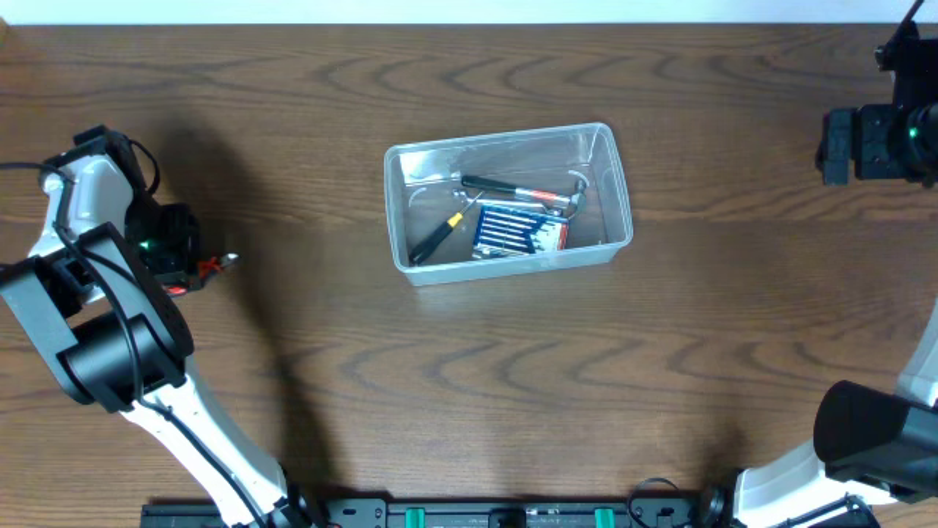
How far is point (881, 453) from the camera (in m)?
0.433
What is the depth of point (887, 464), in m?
0.446
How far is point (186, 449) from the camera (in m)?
0.595
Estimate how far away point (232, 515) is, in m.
0.651
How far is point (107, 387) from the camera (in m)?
0.535
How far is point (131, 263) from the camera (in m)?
0.527
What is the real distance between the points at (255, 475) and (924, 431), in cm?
55.4
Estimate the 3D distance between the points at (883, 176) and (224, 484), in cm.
65.7
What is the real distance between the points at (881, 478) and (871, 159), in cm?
27.3
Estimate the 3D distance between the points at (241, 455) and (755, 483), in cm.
50.1
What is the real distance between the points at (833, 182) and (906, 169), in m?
0.057
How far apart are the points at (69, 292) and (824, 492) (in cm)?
63.4
